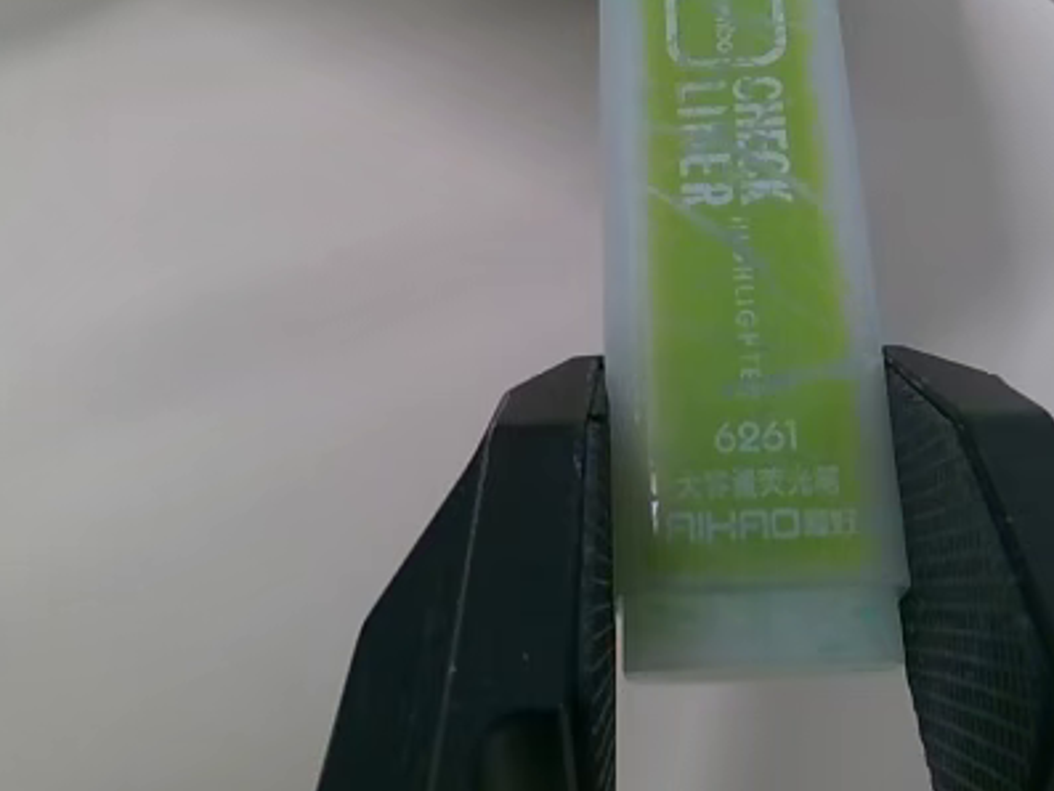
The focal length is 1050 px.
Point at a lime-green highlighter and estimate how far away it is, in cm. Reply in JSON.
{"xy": [742, 197], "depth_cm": 9.5}
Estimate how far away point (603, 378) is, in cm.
9.3
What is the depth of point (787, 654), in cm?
8.2
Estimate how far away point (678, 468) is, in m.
0.086
